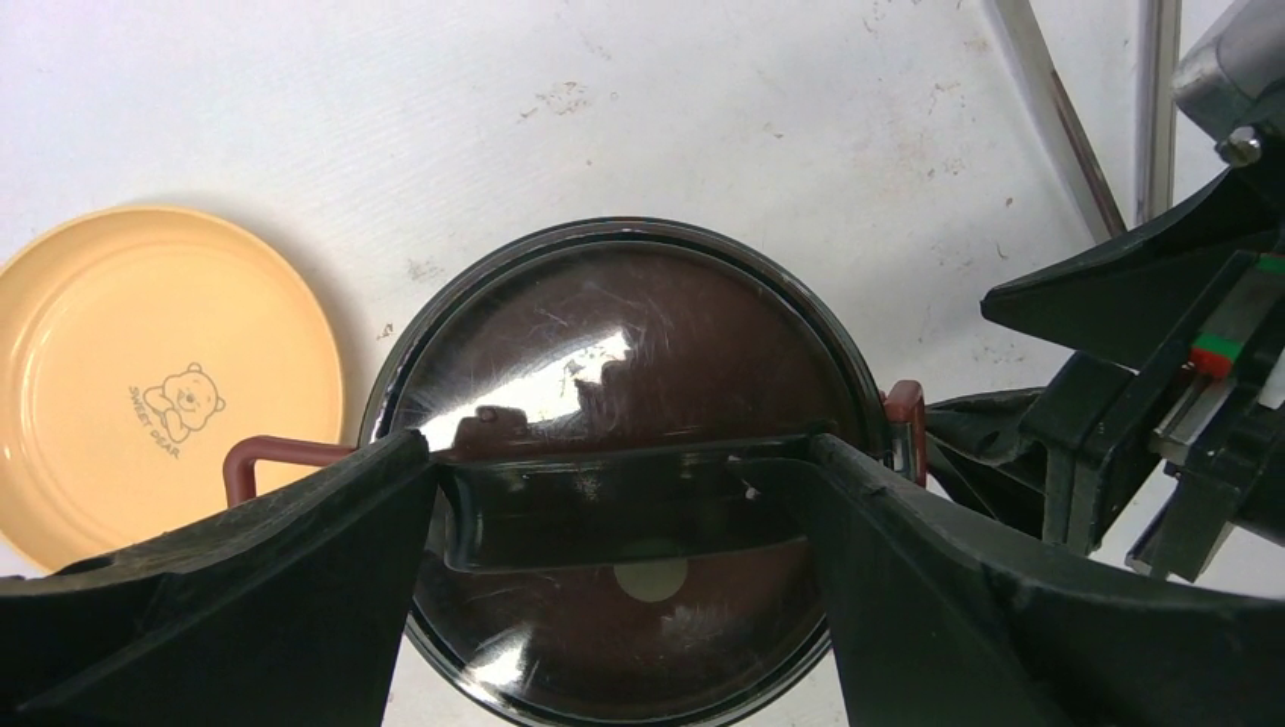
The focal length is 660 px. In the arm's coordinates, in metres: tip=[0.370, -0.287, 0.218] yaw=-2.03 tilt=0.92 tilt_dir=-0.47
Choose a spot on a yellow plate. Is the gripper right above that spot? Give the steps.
Yellow plate: pixel (167, 340)
Going straight down, the gripper lands at: (616, 445)
Offset right in the picture ~ -0.247 m
Offset up in the picture ~ 0.040 m
Picture right, in the arm's axes = (cos(yaw), sin(yaw)) = (cos(-2.03), sin(-2.03)) = (-0.443, -0.896)
Picture up, in the arm's axes = (-sin(yaw), cos(yaw)) = (0.896, -0.443)
Move = offset right * picture right + offset up * picture up = -0.247 * (-0.443, -0.896) + 0.040 * (0.896, -0.443) = (0.145, 0.204) m
New position = tip + move = (0.370, -0.287) + (0.145, 0.204) = (0.515, -0.083) m
Distance to move = sqrt(0.145**2 + 0.204**2) = 0.250 m
Lined up (within 0.02 m)? 0.250 >= 0.02, so no
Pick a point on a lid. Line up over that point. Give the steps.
Lid: pixel (626, 336)
Going straight down, the gripper lands at: (616, 445)
Offset right in the picture ~ 0.002 m
Offset up in the picture ~ 0.027 m
Picture right, in the arm's axes = (cos(yaw), sin(yaw)) = (cos(-2.03), sin(-2.03)) = (-0.443, -0.896)
Picture up, in the arm's axes = (-sin(yaw), cos(yaw)) = (0.896, -0.443)
Move = offset right * picture right + offset up * picture up = 0.002 * (-0.443, -0.896) + 0.027 * (0.896, -0.443) = (0.023, -0.014) m
New position = tip + move = (0.370, -0.287) + (0.023, -0.014) = (0.393, -0.301) m
Distance to move = sqrt(0.023**2 + (-0.014)**2) = 0.027 m
Lined up already (within 0.02 m)? 0.027 >= 0.02, so no
